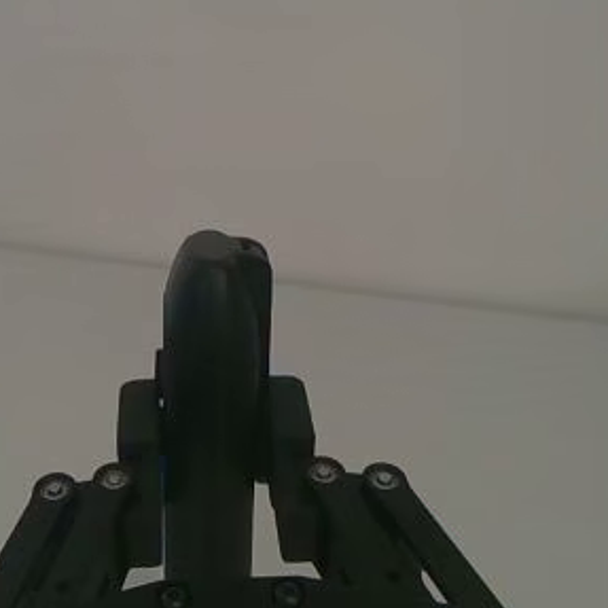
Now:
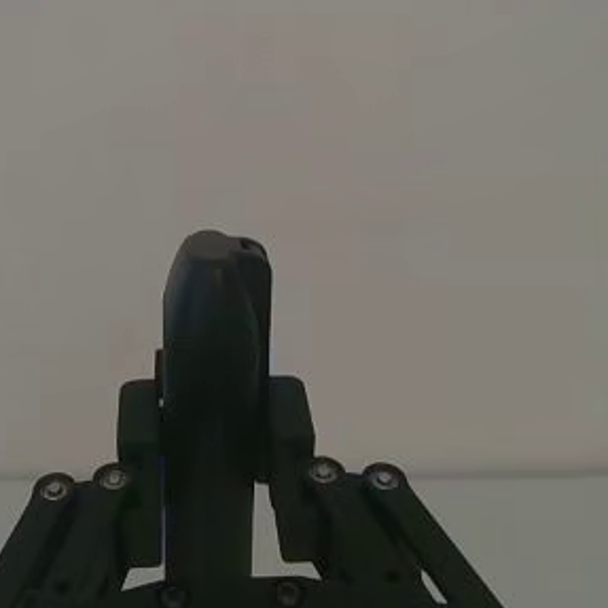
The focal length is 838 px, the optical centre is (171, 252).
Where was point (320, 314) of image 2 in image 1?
[211, 101]
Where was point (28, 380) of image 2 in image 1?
out of view
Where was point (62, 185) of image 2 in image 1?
out of view
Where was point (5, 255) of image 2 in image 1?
out of view
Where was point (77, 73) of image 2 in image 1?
out of view
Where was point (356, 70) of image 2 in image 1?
out of view
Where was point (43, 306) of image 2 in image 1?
out of view
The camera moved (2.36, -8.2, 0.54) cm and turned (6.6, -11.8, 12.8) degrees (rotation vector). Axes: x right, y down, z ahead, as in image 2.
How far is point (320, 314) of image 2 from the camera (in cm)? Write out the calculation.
Same point in image 1: (211, 101)
Lens distortion: small
Without the rotation = (211, 101) rotated by (-6.6, 11.8, -12.8) degrees = (360, 171)
Disparity in y = 171 − 314 = -143 px
Pixels from centre = 171 − 252 = -81 px
Depth = (focal length × move down − pixels from centre × move ahead) ÷ disparity = (838 × (-8.2) − (-81) × 0.54) ÷ (-143) = (-6871.6 − (-43.74)) ÷ (-143) = -6827.86 ÷ (-143) = 47.7 cm
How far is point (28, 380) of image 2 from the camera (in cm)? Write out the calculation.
Same point in image 1: out of view, so can't triangulate
Depth by eye ≈ 57.9 cm
